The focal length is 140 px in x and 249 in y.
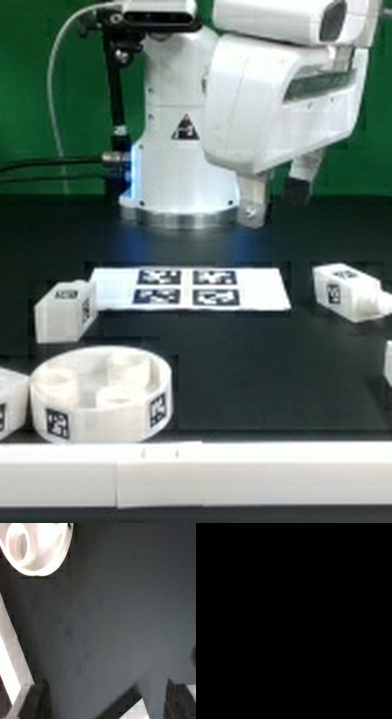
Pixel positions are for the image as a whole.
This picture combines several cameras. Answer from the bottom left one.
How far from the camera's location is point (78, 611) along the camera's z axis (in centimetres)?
22.0

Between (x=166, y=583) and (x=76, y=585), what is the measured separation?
0.140 meters

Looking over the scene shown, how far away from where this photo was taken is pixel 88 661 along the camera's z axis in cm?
22.9

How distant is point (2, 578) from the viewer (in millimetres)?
216

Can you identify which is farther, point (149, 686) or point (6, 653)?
point (149, 686)

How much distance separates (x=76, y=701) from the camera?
236 millimetres

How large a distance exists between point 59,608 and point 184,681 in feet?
0.709

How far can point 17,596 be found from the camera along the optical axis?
219mm

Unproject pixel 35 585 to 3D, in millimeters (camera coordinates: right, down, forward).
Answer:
(-100, -30, 217)

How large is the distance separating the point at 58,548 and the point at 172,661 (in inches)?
7.98

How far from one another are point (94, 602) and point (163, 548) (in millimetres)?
114

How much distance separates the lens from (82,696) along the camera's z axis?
235 millimetres

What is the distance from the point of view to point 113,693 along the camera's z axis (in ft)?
0.767

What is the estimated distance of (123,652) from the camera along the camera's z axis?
0.226 m

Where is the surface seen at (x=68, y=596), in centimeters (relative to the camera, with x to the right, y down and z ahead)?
(-4.9, -2.0, 21.8)

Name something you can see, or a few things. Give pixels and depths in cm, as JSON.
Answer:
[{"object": "rail", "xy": [11, 645], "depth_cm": 21.0}, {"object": "seat", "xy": [35, 545], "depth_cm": 19.6}]
